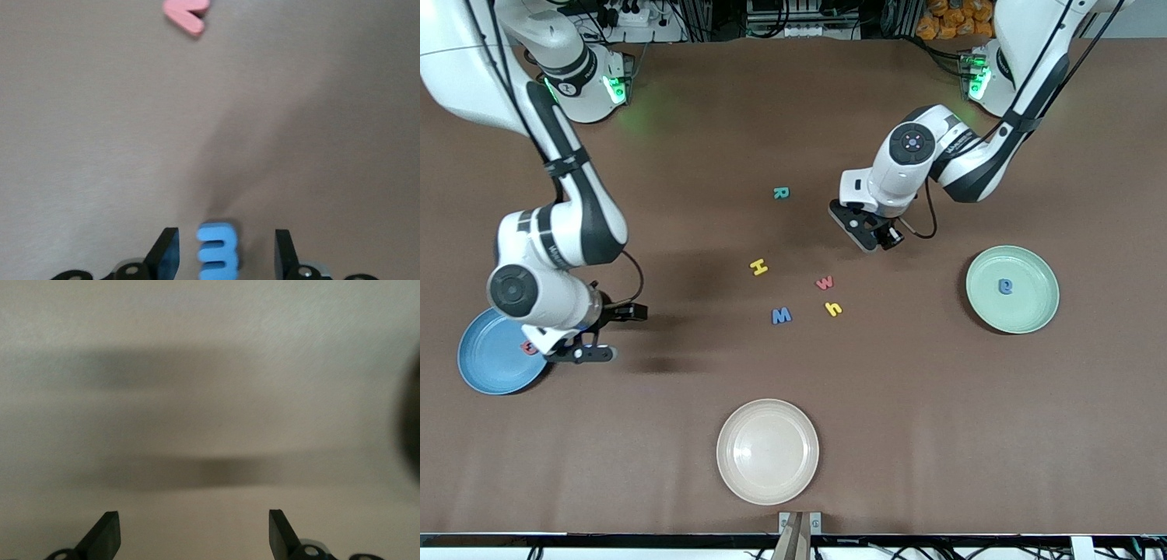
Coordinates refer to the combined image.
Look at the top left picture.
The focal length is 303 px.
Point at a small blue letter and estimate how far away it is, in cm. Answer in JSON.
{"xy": [218, 250], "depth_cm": 18.7}
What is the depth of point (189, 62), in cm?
18.1
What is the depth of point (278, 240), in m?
0.145
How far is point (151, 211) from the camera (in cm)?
18.8
